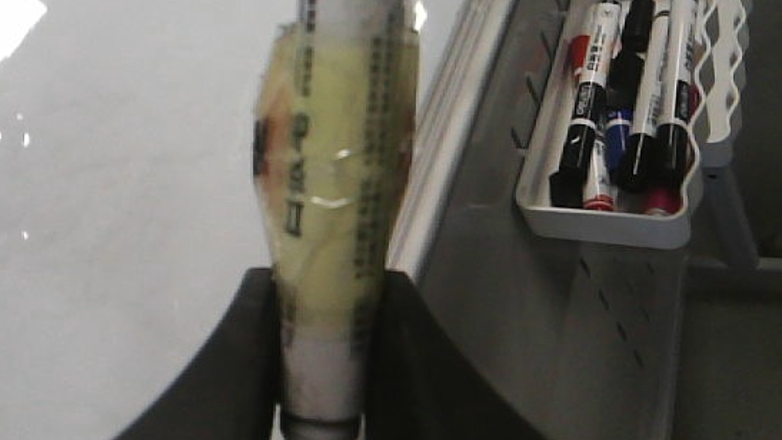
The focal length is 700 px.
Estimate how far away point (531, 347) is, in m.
0.40
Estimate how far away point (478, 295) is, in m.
0.36
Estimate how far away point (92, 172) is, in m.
0.20
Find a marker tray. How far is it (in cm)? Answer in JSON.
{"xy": [722, 92], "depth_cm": 45.8}
